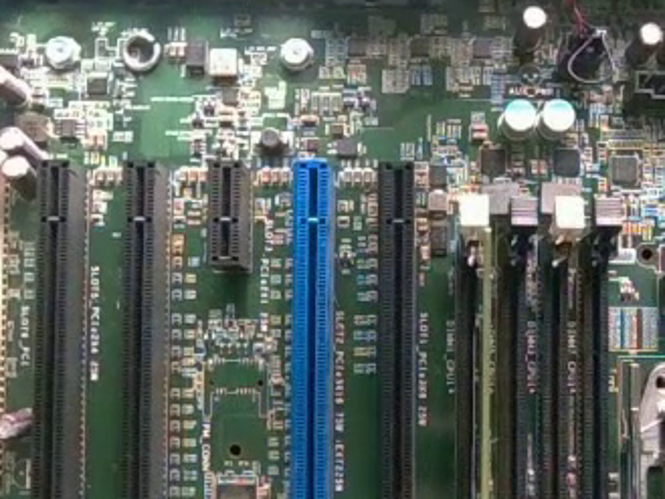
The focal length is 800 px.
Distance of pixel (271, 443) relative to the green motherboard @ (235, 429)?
1.0 centimetres
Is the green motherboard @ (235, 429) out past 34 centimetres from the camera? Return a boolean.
False
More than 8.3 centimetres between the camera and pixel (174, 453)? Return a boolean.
True
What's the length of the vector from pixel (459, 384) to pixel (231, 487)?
6.2 centimetres
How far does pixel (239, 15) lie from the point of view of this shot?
21.6 centimetres
